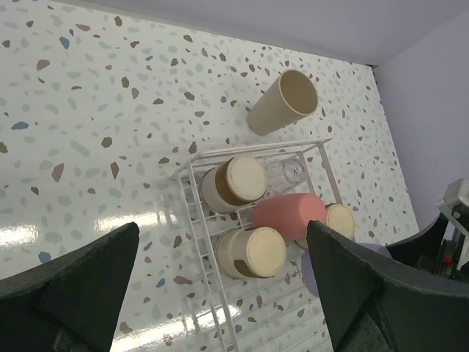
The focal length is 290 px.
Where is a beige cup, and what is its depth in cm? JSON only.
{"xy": [264, 117], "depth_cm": 52.8}
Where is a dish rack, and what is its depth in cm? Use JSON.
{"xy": [250, 308], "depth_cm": 48.3}
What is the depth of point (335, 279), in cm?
10.7
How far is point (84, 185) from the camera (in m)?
0.41
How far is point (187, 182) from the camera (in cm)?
48.6
